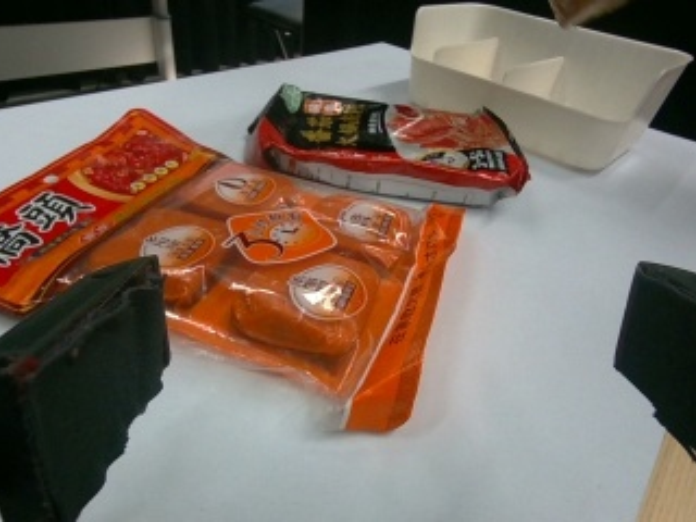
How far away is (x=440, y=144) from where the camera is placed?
1.165 feet

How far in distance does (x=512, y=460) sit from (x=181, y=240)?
0.589 feet

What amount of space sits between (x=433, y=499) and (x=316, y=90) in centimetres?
44.7

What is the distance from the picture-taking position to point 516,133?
439 millimetres

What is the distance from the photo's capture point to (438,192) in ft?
1.083

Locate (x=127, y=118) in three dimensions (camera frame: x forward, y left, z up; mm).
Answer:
(339, 159, 103)

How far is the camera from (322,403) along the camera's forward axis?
196mm

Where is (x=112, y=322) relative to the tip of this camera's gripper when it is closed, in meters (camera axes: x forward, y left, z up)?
(-0.042, 0.045, -0.002)

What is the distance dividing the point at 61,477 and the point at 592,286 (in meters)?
0.293

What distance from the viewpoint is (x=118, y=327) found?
0.238 ft

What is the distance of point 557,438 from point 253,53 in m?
2.762

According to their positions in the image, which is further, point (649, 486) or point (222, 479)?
point (649, 486)

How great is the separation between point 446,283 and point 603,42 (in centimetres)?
36.7

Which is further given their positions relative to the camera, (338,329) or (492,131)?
(492,131)

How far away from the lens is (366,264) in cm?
23.9

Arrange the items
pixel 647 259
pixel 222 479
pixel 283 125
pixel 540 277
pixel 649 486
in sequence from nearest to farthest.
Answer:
1. pixel 222 479
2. pixel 649 486
3. pixel 540 277
4. pixel 647 259
5. pixel 283 125

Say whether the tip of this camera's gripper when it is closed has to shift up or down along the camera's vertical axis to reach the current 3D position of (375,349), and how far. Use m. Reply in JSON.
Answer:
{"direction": "down", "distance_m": 0.031}

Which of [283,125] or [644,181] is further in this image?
[644,181]

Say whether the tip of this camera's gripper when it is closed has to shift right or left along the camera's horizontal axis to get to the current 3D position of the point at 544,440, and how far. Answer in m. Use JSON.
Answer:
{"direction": "right", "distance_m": 0.072}

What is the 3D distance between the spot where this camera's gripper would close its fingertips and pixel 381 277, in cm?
12.3

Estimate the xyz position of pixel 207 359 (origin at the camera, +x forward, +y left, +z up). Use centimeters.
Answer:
(20.7, 6.2, -4.3)

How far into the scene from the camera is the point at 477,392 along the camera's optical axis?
211 mm

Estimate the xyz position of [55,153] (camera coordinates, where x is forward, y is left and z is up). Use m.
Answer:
(0.341, 0.212, 0.078)

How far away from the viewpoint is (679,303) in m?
0.073

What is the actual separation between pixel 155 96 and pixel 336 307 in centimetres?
35.2

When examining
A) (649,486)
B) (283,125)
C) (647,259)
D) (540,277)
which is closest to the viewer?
(649,486)

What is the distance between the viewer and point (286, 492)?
165 millimetres
